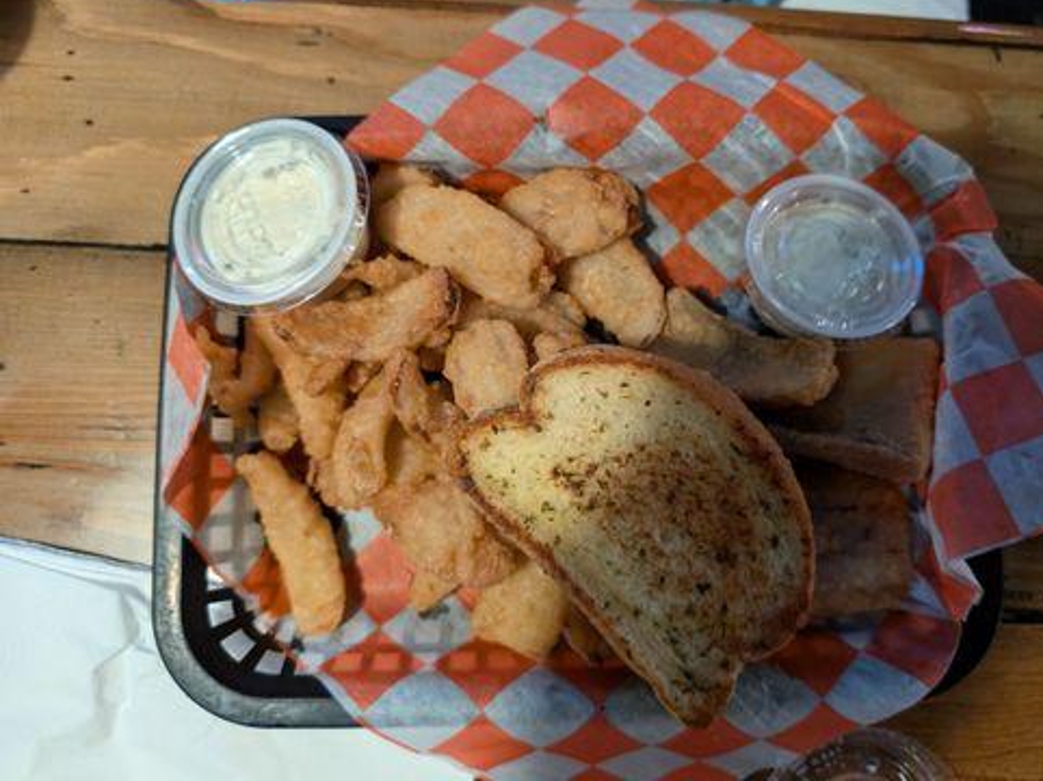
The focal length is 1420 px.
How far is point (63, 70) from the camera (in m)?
0.515
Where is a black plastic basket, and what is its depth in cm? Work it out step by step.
Location: (262, 663)
Endpoints: (152, 611), (996, 624)
Size in the image = sqrt((996 - 152)^2 + (624 - 611)^2) = 844 px
True size ≈ 26.9 cm
Depth = focal length * true size / size in the image = 1420 * 26.9 / 844 = 45.3 cm
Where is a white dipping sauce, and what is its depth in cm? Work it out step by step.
Location: (832, 258)
Endpoints: (747, 226), (918, 295)
Size in the image = sqrt((918 - 747)^2 + (295 - 226)^2) = 184 px
True size ≈ 6.4 cm
Depth = focal length * true size / size in the image = 1420 * 6.4 / 184 = 49.4 cm
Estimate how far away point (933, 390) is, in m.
0.478
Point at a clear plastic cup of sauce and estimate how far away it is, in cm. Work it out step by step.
Location: (271, 215)
Endpoints: (191, 282), (349, 150)
Size in the image = sqrt((349 - 191)^2 + (282 - 150)^2) = 206 px
True size ≈ 6.8 cm
Depth = focal length * true size / size in the image = 1420 * 6.8 / 206 = 46.9 cm
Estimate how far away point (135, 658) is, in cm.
47.7
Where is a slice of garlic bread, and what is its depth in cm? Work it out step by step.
Location: (650, 515)
Endpoints: (529, 377), (771, 650)
Size in the image = sqrt((771 - 529)^2 + (650 - 377)^2) = 365 px
True size ≈ 11.3 cm
Depth = focal length * true size / size in the image = 1420 * 11.3 / 365 = 44.0 cm
